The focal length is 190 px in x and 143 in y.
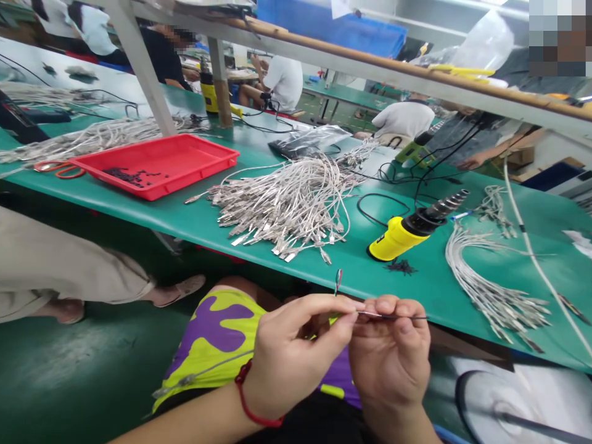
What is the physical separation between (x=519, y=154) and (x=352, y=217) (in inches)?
174.82

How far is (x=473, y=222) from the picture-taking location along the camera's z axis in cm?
73.4

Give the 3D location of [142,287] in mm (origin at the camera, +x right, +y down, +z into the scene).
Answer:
(-595, 337, 800)

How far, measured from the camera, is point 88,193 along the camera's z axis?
21.72 inches

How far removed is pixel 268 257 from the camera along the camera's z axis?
0.471m

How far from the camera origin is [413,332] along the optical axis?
165 mm

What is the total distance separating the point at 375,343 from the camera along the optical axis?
212 millimetres

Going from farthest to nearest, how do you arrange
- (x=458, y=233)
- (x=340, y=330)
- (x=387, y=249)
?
(x=458, y=233) > (x=387, y=249) > (x=340, y=330)

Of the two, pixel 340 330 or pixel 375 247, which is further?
pixel 375 247

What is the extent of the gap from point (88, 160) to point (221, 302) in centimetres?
60.3

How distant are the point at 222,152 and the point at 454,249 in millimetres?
893

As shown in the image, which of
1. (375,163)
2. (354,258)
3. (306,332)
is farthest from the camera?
(375,163)

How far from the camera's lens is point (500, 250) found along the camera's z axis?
635 mm

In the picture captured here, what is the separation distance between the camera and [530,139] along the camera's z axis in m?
2.687

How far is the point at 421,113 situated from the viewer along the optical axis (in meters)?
1.473

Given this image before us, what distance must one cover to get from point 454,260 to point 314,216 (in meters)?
0.455

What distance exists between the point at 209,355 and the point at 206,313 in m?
0.125

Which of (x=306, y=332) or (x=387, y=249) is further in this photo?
(x=387, y=249)

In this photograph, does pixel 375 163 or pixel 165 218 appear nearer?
pixel 165 218

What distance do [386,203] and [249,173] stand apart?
55.4 centimetres

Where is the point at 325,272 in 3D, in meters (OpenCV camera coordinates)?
(0.073, 0.159, 0.464)

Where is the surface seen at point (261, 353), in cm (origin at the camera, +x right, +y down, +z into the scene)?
(-2.8, 14.6, 16.5)

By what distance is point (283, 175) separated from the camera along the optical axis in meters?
0.575
